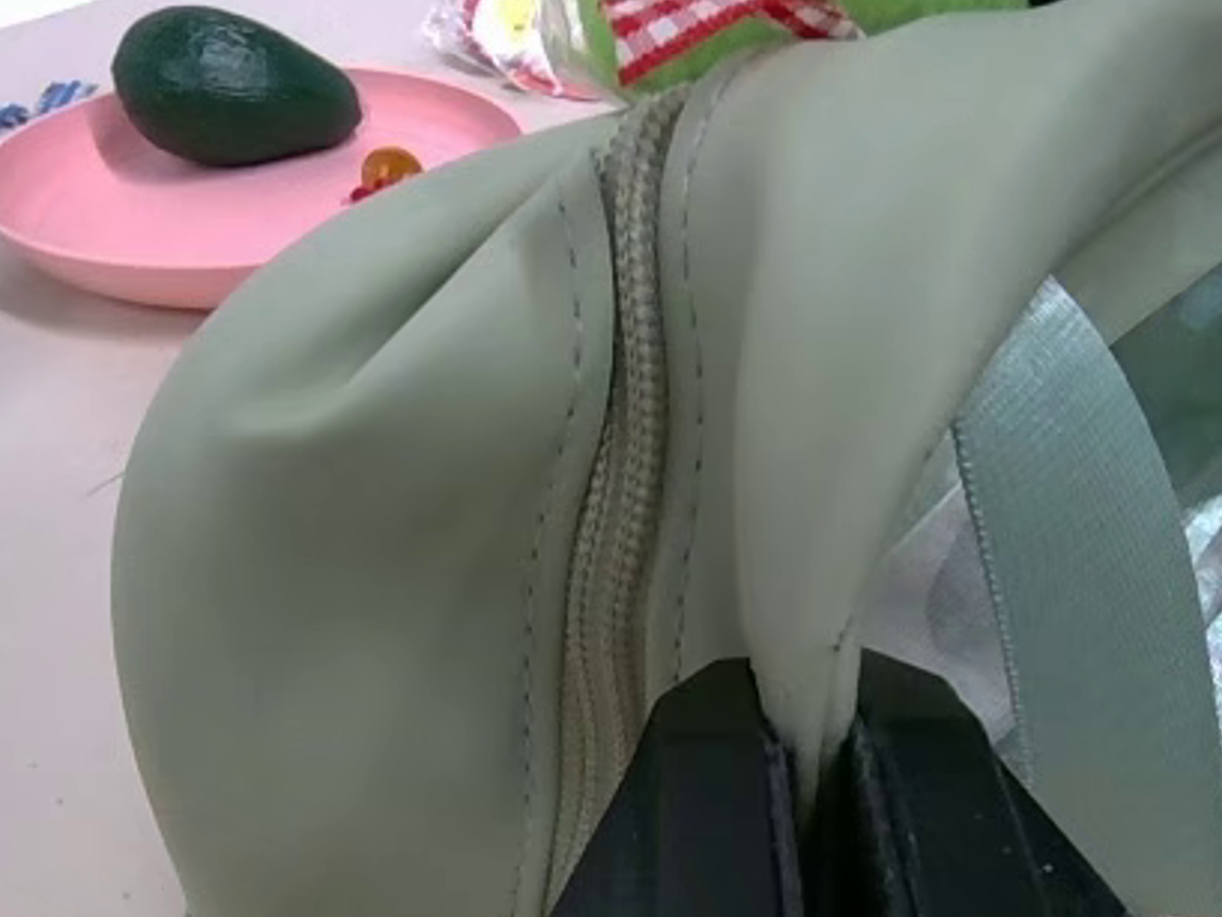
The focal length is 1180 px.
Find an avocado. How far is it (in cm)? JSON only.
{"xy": [237, 82], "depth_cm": 41.3}
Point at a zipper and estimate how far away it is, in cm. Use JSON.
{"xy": [613, 482], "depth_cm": 10.5}
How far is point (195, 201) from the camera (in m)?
0.437
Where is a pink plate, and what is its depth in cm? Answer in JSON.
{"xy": [207, 198], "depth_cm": 43.9}
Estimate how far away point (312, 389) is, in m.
0.104
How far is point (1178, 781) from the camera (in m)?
0.121
